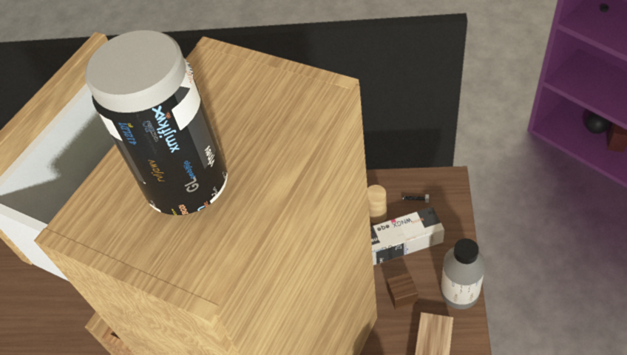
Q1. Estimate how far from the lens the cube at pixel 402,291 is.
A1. 88.1 centimetres

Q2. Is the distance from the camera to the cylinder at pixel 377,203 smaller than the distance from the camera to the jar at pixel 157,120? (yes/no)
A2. no

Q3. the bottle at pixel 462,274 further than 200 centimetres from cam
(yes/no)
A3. no

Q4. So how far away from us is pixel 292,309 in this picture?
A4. 55.8 centimetres

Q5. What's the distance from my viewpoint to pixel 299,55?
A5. 111.6 centimetres

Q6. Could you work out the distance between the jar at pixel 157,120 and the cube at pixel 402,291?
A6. 56.6 centimetres

